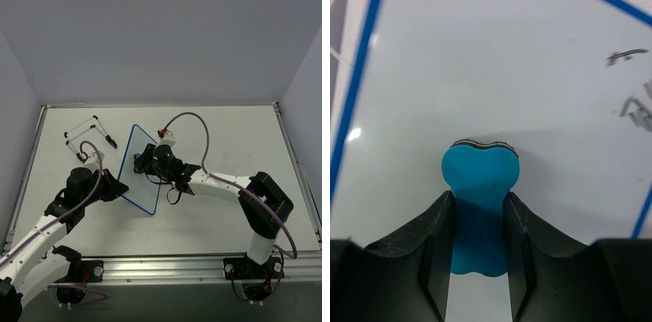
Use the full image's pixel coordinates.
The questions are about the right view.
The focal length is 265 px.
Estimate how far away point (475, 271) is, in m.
0.139
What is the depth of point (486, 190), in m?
0.129
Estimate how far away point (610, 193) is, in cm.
20.9
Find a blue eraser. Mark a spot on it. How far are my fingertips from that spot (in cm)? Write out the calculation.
Where the fingertips would meet: at (474, 193), depth: about 14.9 cm
Blue eraser: at (479, 176), depth: about 12.7 cm
Forward = object depth - fingertip depth = 12.7 - 14.9 = -2.2 cm
Right of the fingertips: about 0.3 cm
Down from the fingertips: about -1.1 cm
Total distance = sqrt(forward^2 + right^2 + down^2) = sqrt((-2.2)^2 + 0.3^2 + (-1.1)^2) = 2.5 cm
